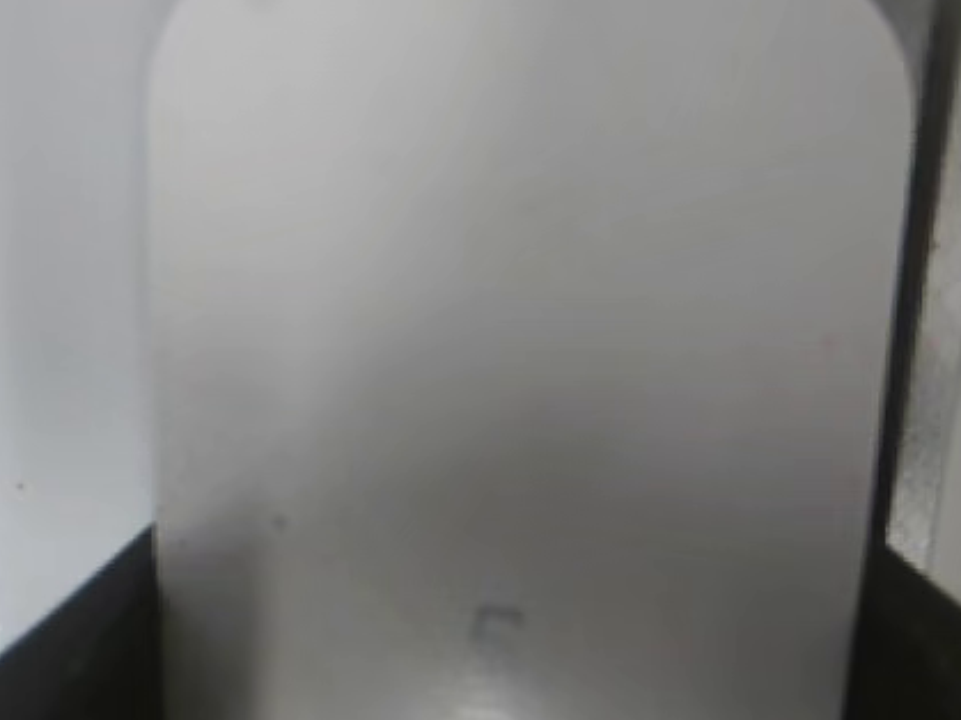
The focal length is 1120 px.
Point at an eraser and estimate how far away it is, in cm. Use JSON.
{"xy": [524, 299], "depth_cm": 9.0}
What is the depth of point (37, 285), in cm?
13.4
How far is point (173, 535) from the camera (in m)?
0.096
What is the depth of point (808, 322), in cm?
9.0
